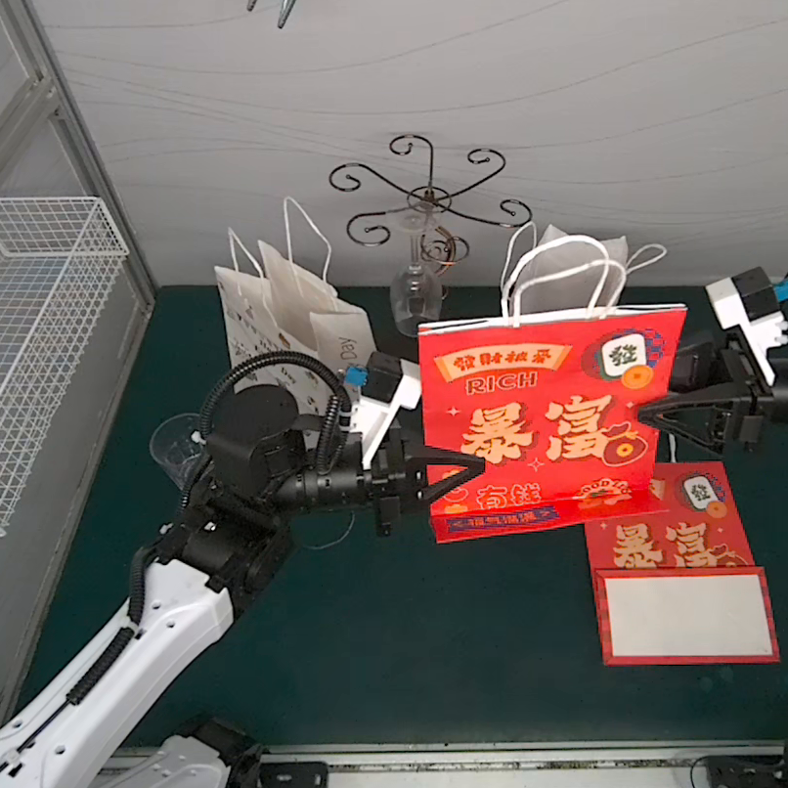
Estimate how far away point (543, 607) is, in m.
0.875
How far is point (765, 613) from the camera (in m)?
0.865
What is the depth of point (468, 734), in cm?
81.0
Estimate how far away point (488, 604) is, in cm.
88.6
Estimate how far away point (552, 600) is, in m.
0.886
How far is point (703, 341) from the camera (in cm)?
63.1
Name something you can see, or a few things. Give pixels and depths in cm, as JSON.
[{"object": "black metal cup tree", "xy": [429, 206], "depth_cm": 88.9}]
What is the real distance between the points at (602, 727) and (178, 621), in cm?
52.0
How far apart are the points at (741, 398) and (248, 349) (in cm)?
64.5
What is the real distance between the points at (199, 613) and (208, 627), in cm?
1.7
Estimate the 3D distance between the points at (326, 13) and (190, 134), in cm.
27.4
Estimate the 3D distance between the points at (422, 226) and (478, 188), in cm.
10.7
